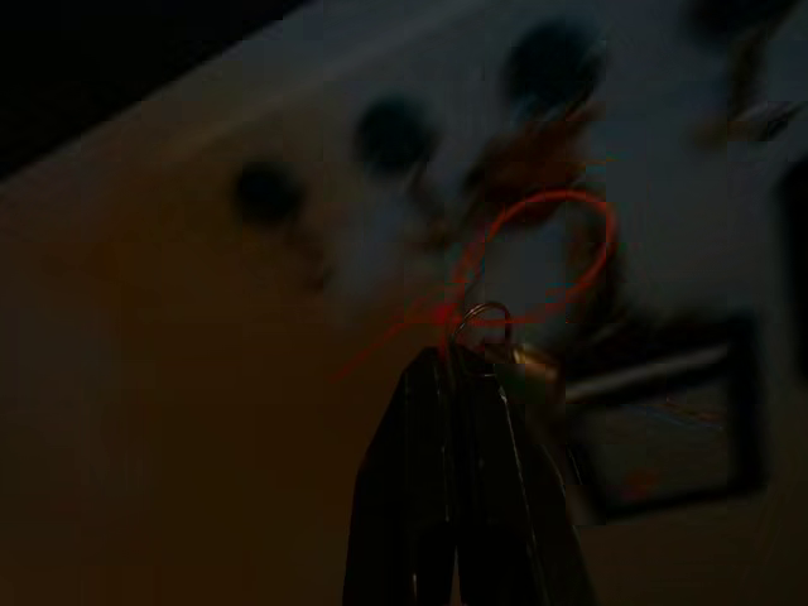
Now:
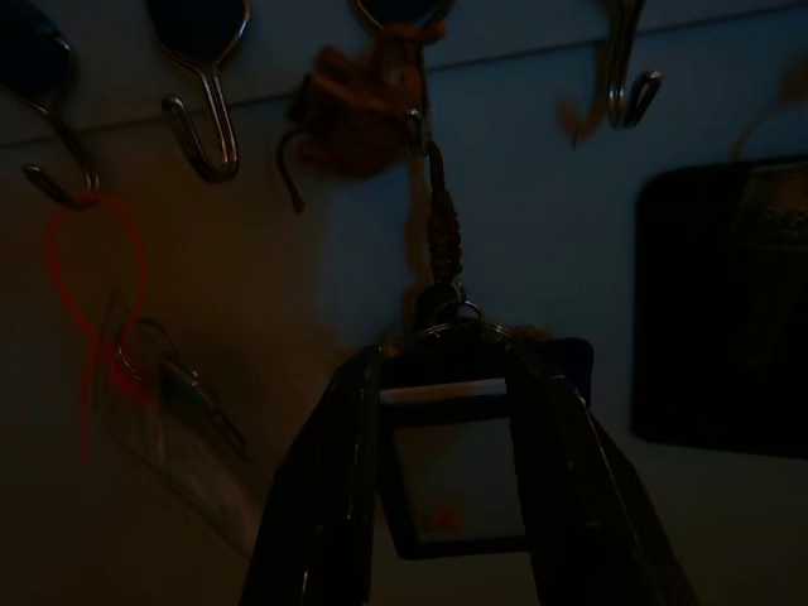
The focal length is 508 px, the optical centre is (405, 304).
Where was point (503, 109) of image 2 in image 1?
[640, 148]
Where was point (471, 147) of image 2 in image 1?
[617, 183]
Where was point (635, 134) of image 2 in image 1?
[764, 139]
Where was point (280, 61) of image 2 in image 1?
[455, 158]
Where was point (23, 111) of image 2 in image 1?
[266, 237]
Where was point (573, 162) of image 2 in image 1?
[709, 173]
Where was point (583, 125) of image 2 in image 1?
[714, 143]
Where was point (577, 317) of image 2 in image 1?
[731, 296]
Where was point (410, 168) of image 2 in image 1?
[568, 211]
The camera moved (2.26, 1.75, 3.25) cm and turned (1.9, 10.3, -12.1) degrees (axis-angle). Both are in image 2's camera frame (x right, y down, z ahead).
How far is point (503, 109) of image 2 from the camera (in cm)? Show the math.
Match in image 1: (640, 148)
Lens distortion: small
With the camera's turn undone = (640, 148) rotated by (-1.9, -10.3, 12.1) degrees = (559, 215)
Parallax in y = 215 - 109 = 106 px
Pixels from centre = 215 - 304 = -89 px
Depth = (focal length * move down - pixels from centre * move ahead) / parallax = (508 * 1.75 - (-89) * 3.25) / 106 = (889 - (-289.25)) / 106 = 1178.25 / 106 = 11.1 cm
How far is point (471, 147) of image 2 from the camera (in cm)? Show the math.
Match in image 1: (617, 183)
Lens distortion: small
With the camera's turn undone = (617, 183) rotated by (-1.9, -10.3, 12.1) degrees = (533, 242)
Parallax in y = 242 - 147 = 95 px
Pixels from centre = 242 - 304 = -62 px
Depth = (focal length * move down - pixels from centre * move ahead) / parallax = (508 * 1.75 - (-62) * 3.25) / 95 = (889 - (-201.5)) / 95 = 1090.5 / 95 = 11.5 cm
